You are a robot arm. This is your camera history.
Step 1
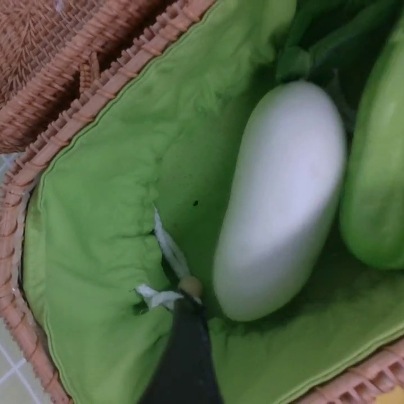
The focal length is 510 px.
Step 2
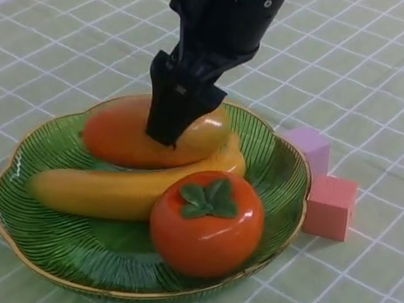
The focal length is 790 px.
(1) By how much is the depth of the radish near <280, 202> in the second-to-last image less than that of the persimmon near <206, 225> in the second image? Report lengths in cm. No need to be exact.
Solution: 35 centimeters
